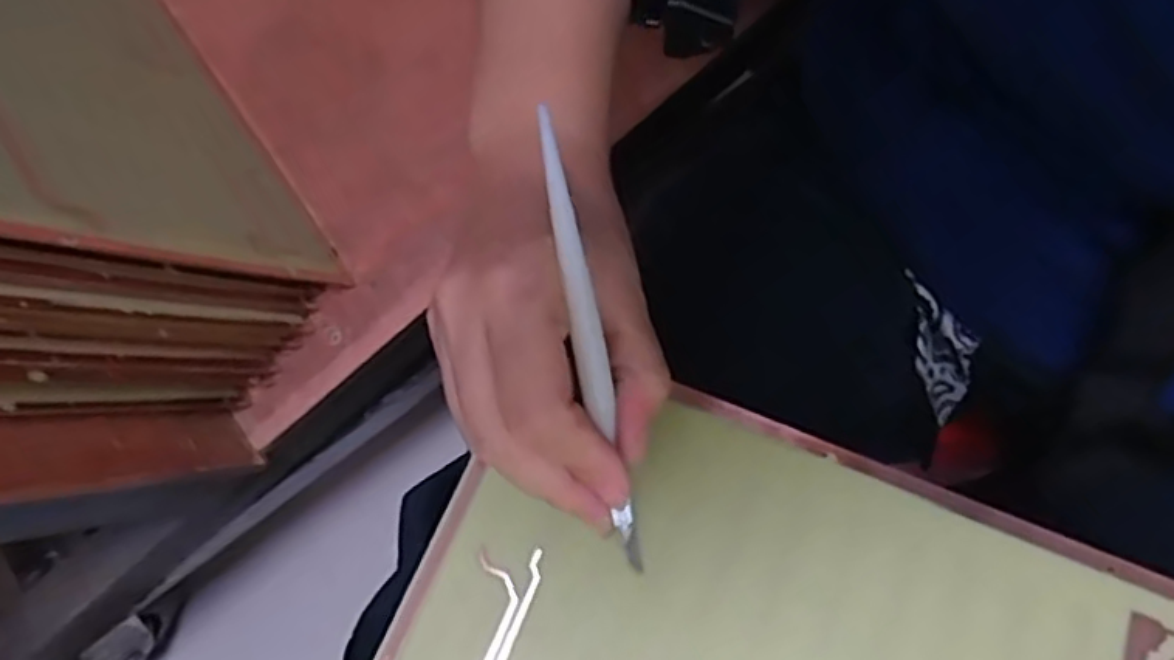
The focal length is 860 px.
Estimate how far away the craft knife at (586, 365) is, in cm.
26.9
